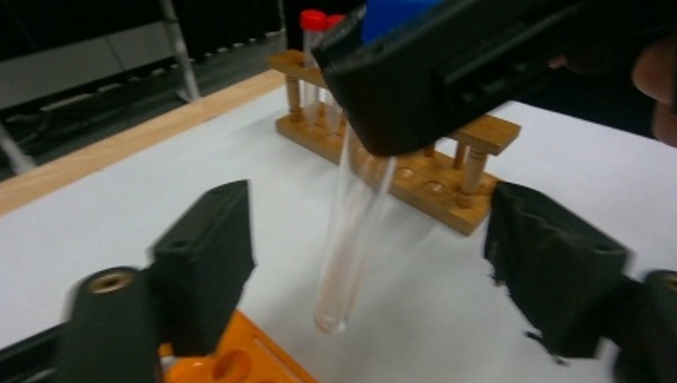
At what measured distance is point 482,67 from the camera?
6.6 centimetres

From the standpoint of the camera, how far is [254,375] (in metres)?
0.164

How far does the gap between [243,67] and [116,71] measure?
0.784m

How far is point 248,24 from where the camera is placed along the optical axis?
2.435m

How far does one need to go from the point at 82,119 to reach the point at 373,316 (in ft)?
6.568

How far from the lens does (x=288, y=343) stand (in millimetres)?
226

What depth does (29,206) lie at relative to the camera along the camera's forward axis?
0.329 meters

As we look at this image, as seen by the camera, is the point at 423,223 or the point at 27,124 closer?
the point at 423,223

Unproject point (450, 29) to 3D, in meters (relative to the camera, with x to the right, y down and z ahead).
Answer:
(0.019, -0.028, 0.063)

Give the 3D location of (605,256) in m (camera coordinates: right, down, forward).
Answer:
(0.047, 0.011, 0.063)

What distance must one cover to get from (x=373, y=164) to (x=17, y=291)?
0.304 m

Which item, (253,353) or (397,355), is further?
(397,355)

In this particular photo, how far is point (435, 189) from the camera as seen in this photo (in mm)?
312

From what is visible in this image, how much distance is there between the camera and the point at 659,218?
0.300 meters

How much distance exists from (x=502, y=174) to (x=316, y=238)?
190mm

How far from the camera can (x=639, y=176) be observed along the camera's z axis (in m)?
0.341

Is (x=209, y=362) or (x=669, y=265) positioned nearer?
(x=209, y=362)

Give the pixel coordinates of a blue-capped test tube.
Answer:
[355, 231]
